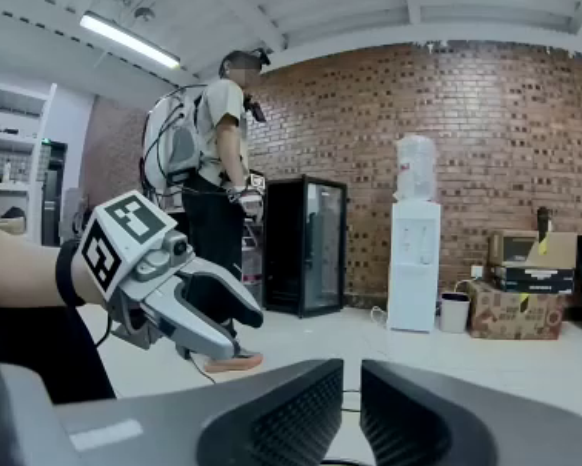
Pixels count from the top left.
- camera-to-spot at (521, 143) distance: 1.17 m
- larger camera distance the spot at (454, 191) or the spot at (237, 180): the spot at (454, 191)
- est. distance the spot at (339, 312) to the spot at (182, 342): 1.69 m
